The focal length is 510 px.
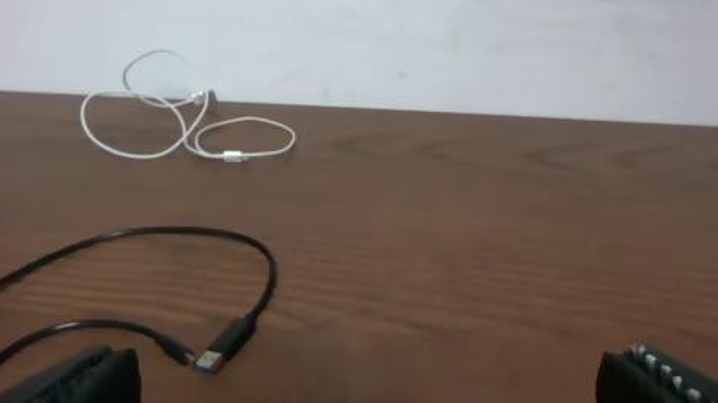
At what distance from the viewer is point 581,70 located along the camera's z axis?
1.881 feet

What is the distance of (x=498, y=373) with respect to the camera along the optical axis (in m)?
0.295

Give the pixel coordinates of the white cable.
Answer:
(181, 123)

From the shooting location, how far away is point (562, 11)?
542 millimetres

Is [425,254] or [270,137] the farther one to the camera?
[270,137]

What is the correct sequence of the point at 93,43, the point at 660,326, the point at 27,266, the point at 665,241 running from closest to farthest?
the point at 660,326 → the point at 27,266 → the point at 665,241 → the point at 93,43

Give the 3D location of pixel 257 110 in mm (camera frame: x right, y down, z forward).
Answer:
(-118, -105, 597)

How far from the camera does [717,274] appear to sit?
1.225ft

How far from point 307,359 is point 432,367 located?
2.87 inches

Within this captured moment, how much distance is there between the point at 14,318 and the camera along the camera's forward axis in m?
0.325

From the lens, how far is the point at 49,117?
571 millimetres

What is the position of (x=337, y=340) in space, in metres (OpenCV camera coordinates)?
(-0.013, 0.085, 0.314)

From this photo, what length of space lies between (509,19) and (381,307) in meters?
0.371

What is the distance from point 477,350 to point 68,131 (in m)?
0.473

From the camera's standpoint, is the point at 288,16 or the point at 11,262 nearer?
the point at 11,262

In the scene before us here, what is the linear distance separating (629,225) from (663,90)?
0.825 ft

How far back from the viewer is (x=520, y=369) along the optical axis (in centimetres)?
29.9

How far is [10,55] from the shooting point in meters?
0.605
